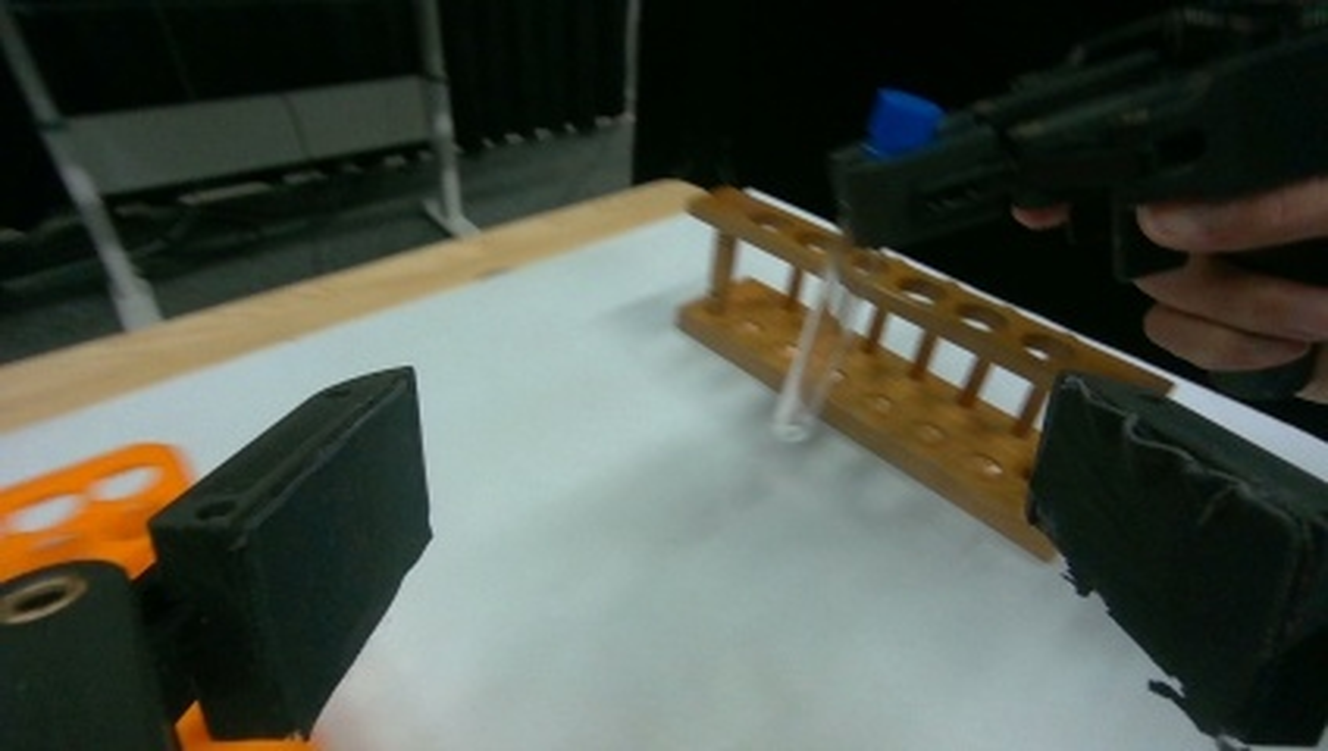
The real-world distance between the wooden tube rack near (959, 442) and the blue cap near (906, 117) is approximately 21 cm.
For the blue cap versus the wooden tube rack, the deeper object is the wooden tube rack.
